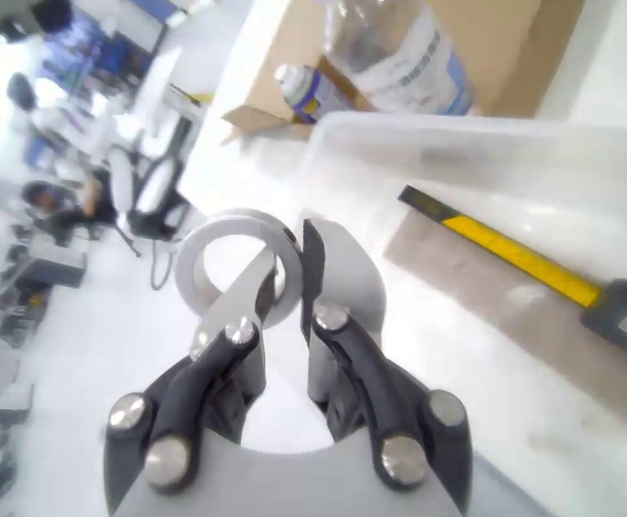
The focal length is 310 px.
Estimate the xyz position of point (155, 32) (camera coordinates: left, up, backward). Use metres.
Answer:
(2.414, 3.466, -4.400)

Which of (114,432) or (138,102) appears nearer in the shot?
(114,432)

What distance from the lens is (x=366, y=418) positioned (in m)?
0.069

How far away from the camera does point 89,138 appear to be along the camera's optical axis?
2.135 m

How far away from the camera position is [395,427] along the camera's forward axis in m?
0.065

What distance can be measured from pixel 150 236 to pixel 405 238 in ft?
8.367

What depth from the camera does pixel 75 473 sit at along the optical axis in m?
2.413

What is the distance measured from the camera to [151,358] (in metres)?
2.219

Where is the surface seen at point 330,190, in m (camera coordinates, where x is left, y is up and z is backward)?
(-0.018, 0.081, -0.376)

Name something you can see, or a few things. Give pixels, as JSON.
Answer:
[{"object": "flat metal ring", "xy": [239, 265]}]

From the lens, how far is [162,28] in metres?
4.399

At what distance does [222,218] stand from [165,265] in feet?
8.755

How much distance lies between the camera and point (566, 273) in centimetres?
19.5

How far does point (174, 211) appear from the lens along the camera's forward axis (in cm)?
244.6

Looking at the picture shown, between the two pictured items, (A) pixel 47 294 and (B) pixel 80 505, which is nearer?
(B) pixel 80 505

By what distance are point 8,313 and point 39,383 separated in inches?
42.79

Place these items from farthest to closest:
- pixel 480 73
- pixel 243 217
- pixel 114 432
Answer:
pixel 480 73 > pixel 243 217 > pixel 114 432

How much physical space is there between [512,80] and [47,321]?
577.2cm
